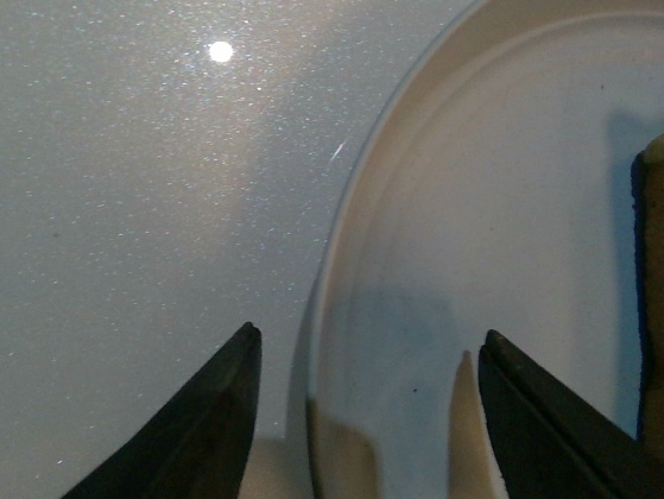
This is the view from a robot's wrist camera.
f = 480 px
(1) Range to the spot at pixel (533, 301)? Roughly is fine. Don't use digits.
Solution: One hundred sixteen millimetres.
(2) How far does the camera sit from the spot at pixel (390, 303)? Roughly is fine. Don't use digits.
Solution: One hundred seven millimetres.
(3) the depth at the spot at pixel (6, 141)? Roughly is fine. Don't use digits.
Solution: One hundred two millimetres.
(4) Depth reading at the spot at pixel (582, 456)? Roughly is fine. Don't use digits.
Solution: Sixty-eight millimetres.
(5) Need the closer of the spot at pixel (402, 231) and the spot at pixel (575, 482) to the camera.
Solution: The spot at pixel (575, 482).
